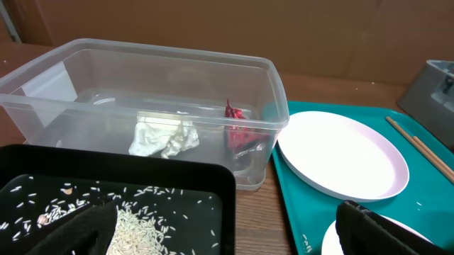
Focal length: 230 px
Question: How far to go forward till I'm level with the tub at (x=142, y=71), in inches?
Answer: 12.6 inches

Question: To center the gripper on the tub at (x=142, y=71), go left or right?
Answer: left

